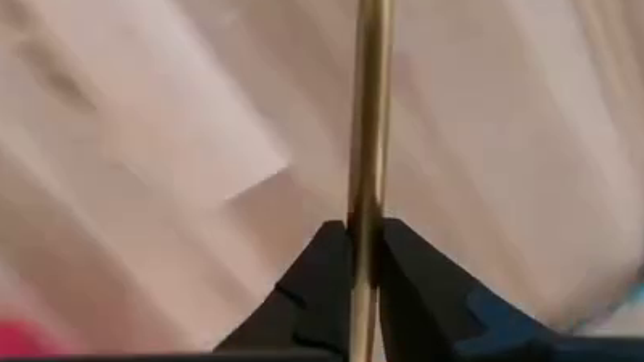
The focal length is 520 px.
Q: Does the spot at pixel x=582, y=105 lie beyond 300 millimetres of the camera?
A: No
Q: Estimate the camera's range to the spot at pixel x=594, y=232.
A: Close to 192 millimetres.
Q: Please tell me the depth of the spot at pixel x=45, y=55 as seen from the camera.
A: The spot at pixel x=45, y=55 sits about 176 millimetres away.
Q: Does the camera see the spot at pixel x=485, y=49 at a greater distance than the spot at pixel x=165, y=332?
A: No
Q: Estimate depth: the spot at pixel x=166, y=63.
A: 175 millimetres from the camera.
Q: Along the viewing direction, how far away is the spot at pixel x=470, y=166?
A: About 184 millimetres from the camera.
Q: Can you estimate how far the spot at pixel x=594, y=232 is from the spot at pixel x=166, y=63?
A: They're about 164 millimetres apart.
